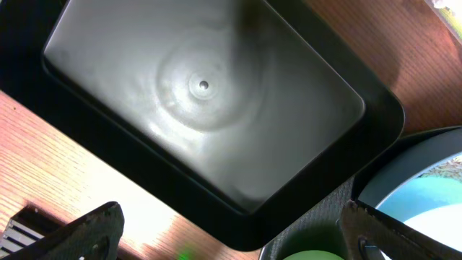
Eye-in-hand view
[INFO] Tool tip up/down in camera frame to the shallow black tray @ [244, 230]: down
